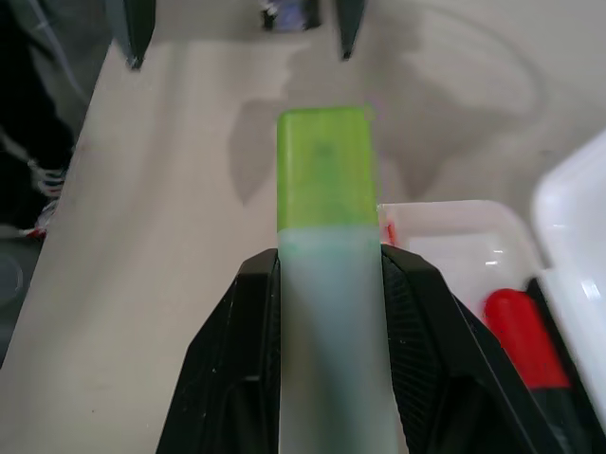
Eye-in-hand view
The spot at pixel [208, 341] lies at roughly 0.066 meters from the camera.
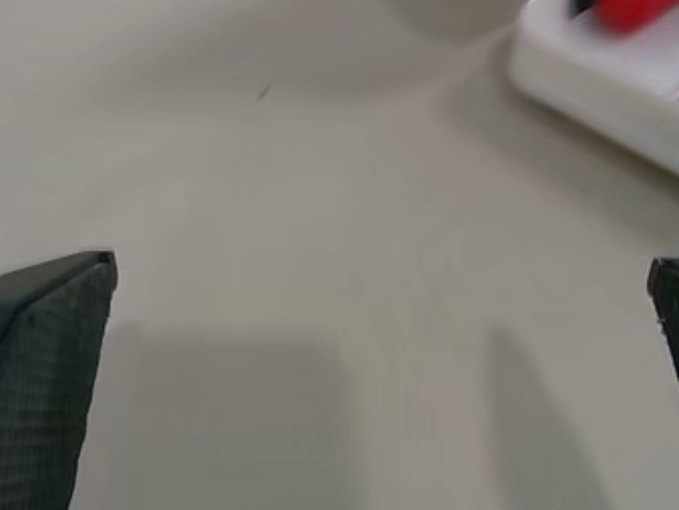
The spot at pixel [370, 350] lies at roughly 0.157 meters from the camera.
